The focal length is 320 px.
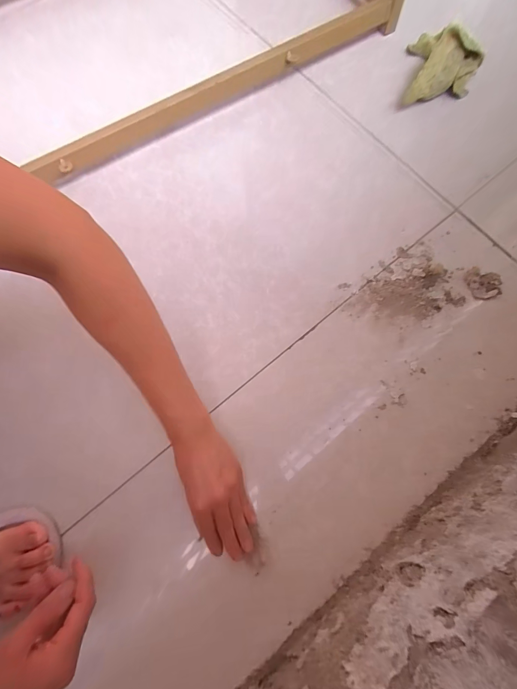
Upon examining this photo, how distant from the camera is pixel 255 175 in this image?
1.604 feet

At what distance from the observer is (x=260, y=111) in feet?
1.76

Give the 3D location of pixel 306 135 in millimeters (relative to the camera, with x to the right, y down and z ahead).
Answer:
(77, -337, 510)

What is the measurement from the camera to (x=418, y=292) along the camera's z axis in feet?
1.45

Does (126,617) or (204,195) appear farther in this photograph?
(204,195)

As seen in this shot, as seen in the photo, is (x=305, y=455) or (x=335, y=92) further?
(x=335, y=92)

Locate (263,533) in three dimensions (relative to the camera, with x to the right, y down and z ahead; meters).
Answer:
(0.005, 0.220, 0.368)

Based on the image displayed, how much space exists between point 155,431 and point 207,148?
43.8 cm

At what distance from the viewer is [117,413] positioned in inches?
16.09

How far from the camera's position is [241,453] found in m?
0.39

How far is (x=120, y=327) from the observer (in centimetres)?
28.1

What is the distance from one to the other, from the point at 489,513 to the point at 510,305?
29.0cm

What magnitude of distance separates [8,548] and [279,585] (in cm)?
29.4

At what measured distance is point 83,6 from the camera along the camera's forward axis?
1.938ft

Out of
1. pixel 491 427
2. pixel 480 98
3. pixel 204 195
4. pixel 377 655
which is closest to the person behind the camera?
pixel 377 655

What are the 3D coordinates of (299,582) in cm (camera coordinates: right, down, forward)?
(4.6, 26.8, 35.5)

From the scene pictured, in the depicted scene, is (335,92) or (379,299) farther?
(335,92)

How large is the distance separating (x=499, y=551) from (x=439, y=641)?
0.09 meters

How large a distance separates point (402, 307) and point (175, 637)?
19.24 inches

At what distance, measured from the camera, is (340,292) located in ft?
1.46

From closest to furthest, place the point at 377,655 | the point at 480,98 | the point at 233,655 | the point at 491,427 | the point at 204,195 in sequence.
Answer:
the point at 377,655, the point at 233,655, the point at 491,427, the point at 204,195, the point at 480,98

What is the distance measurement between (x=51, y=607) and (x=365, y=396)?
1.235 ft

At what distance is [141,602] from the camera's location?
36.8 centimetres
